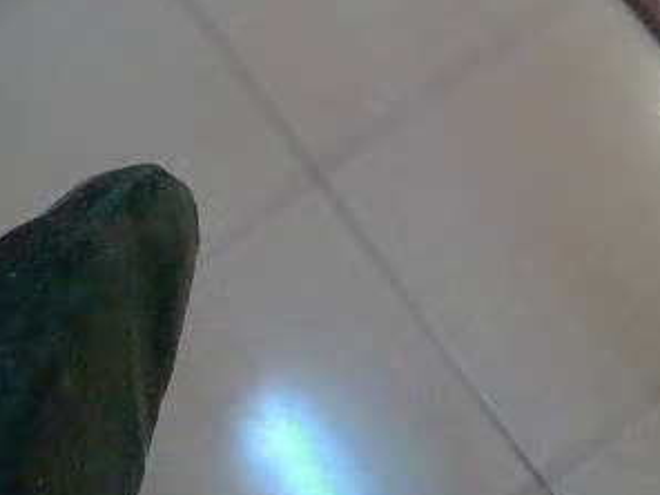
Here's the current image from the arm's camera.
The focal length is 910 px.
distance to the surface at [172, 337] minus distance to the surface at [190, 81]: -67 centimetres
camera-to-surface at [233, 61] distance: 77 centimetres
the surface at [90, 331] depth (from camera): 7 centimetres
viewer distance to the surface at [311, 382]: 70 centimetres
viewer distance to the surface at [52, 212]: 9 centimetres
